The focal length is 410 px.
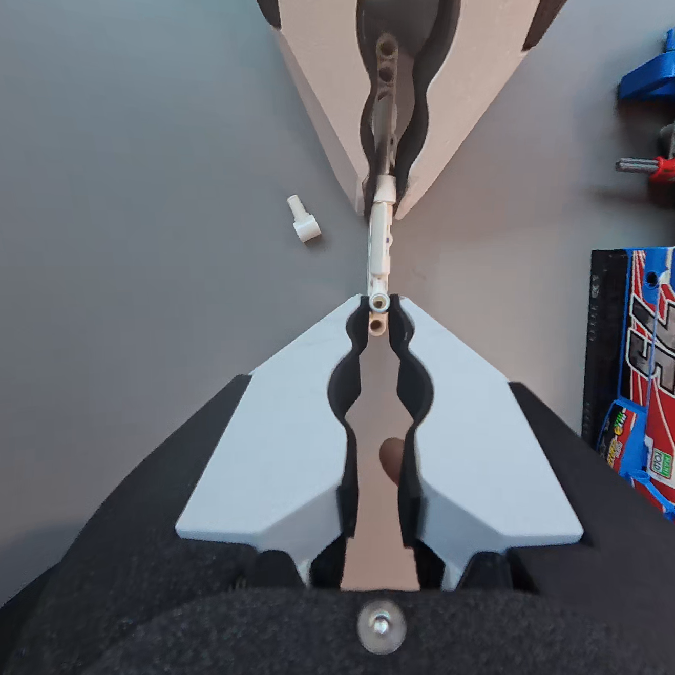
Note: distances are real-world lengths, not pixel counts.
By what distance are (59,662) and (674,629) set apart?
76 mm

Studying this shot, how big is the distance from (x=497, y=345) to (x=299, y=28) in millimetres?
129

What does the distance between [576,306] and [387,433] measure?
9.8cm

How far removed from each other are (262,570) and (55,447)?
14.8 centimetres

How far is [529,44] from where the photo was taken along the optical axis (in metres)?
0.098

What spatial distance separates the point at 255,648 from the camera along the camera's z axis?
4.9 centimetres

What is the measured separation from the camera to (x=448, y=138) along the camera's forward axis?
11.7 centimetres

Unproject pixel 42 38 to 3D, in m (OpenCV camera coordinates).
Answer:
(-0.093, -0.096, 0.145)

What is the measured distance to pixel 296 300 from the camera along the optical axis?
0.164 meters

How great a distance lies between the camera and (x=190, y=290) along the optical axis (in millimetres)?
162

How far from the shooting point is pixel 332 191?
0.156m

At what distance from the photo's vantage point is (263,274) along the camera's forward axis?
161 millimetres

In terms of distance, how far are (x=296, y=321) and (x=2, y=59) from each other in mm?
125

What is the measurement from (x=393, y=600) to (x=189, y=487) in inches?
1.56

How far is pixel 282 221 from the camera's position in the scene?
15.8 centimetres

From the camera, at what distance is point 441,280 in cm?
16.3

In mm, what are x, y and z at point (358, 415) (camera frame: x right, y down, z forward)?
(10, 32, 173)

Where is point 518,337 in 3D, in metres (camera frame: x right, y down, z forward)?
(0.078, 0.000, 0.168)
